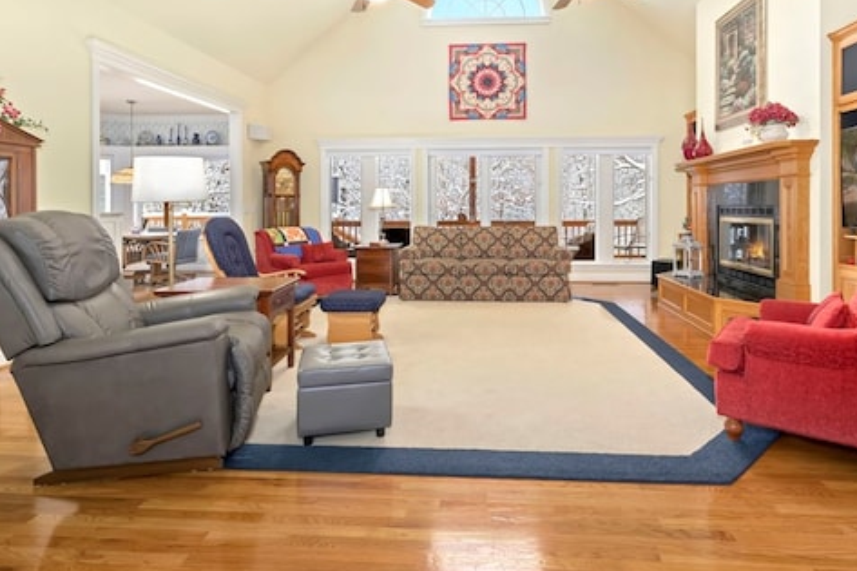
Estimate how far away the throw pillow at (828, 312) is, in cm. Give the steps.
Opposite edges: (808, 319), (848, 319)
Actual span ≈ 18.7 cm
Span in the image = 848 − 808 = 40 px
Focal length ≈ 550 px
Depth = focal length × actual span / span in the image = 550 × 18.7 / 40 = 257.1 cm
